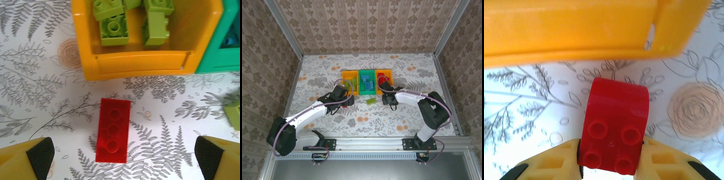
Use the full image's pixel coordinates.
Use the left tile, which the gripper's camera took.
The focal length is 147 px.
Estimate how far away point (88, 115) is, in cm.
17.1
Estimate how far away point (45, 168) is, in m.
0.086
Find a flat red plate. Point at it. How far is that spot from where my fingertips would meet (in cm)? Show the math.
Where the fingertips would meet: pixel (124, 143), depth ≈ 9.4 cm
Flat red plate: pixel (112, 129), depth ≈ 15.2 cm
Ahead = object depth − fingertip depth = 15.2 − 9.4 = 5.8 cm
Right of the fingertips ≈ -1.1 cm
Down from the fingertips ≈ 0.6 cm
Total distance = √(ahead² + right² + down²) = √(5.8² + (-1.1)² + 0.6²) = 5.9 cm
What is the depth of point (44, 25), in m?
0.180
